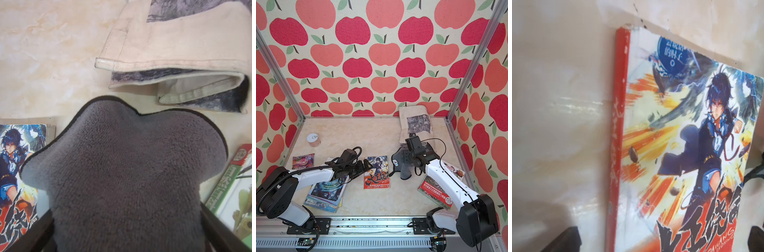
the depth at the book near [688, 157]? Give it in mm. About 130 mm
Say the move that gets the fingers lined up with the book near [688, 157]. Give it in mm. Right 18 mm, up 15 mm
